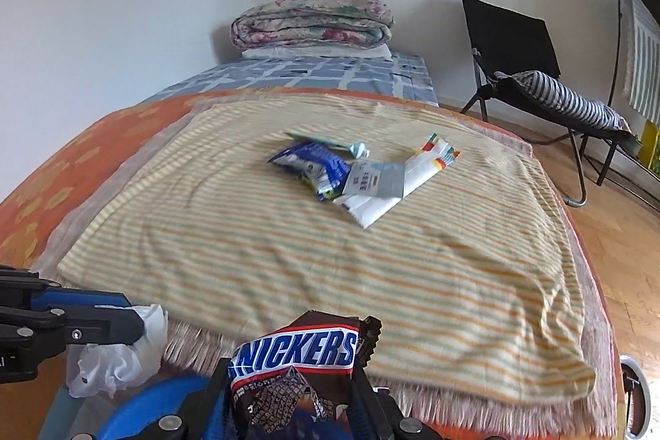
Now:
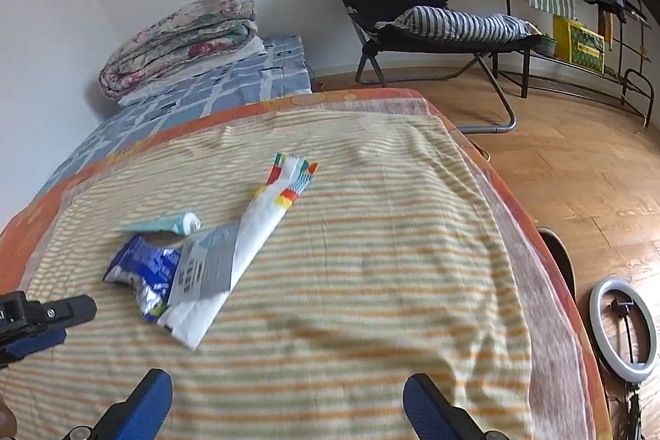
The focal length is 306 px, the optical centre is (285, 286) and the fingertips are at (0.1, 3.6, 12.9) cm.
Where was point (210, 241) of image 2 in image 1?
[381, 167]
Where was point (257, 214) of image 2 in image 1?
[419, 164]
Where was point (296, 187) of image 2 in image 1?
[445, 160]
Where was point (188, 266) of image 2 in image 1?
[362, 175]
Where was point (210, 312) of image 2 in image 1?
[381, 209]
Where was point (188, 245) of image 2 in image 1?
[357, 164]
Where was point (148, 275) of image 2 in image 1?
[328, 168]
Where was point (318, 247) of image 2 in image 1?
[457, 202]
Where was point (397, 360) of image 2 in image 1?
[508, 280]
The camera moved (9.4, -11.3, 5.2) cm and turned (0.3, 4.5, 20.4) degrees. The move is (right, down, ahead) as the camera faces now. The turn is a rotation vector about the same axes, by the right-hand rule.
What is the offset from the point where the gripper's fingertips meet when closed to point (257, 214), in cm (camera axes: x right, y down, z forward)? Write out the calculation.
In image 1: (419, 164)
Lens distortion: too large to triangulate
Depth ≈ 25.7 cm
Right of the camera ≈ -2.4 cm
Down from the camera ≈ -6.2 cm
From the fingertips = (right, down, depth) - fingertips = (-2.4, -6.2, 25.7) - (0.1, 3.6, 12.9) = (-2.5, -9.8, 12.8) cm
Between the fingers? no
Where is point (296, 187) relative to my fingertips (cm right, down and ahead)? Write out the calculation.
In image 1: (445, 160)
Lens distortion: too large to triangulate
Depth ≈ 27.2 cm
Right of the camera ≈ 1.0 cm
Down from the camera ≈ -9.2 cm
From the fingertips = (right, down, depth) - fingertips = (1.0, -9.2, 27.2) - (0.1, 3.6, 12.9) = (0.9, -12.8, 14.3) cm
Between the fingers? no
